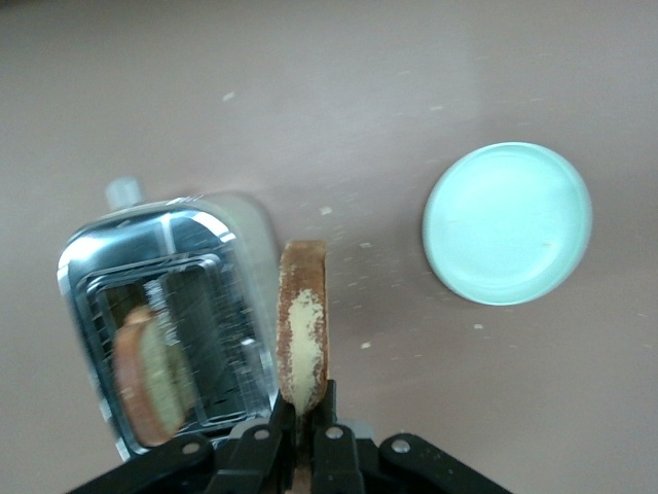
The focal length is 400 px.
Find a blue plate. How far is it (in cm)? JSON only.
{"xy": [508, 218], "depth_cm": 49.5}
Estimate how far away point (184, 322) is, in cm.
33.9
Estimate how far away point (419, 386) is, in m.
0.541
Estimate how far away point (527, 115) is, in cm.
47.8
